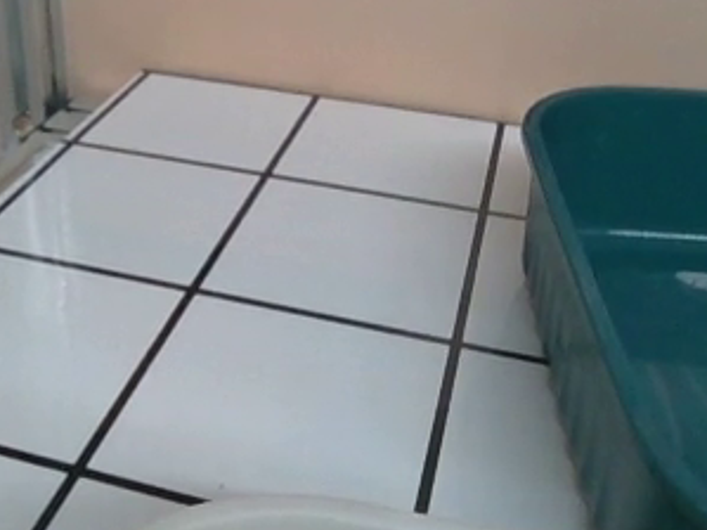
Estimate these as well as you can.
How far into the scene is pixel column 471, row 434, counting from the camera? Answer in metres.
About 0.299 metres.
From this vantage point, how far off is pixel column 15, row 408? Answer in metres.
About 0.287 metres.
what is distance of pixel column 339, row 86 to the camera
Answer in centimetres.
About 51.3 centimetres.
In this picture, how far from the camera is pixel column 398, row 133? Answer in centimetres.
About 48.5 centimetres.
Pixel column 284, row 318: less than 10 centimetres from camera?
No.
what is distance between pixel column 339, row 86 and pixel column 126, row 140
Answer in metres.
About 0.125 metres.
